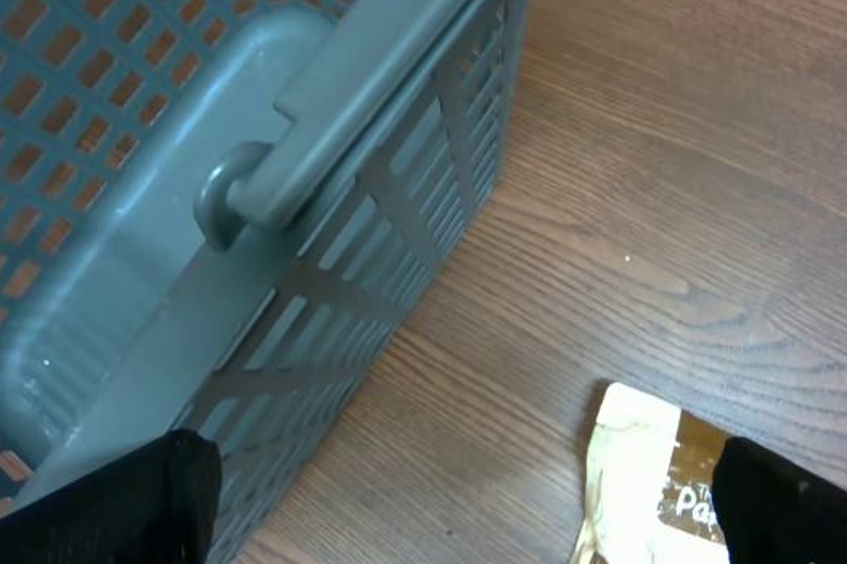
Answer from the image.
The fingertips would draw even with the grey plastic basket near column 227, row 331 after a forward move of 9 mm.
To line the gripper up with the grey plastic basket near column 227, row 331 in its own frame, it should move 41 mm left and 22 mm up.
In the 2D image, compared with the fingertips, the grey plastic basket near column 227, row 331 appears higher.
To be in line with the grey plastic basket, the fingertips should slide 41 mm left.
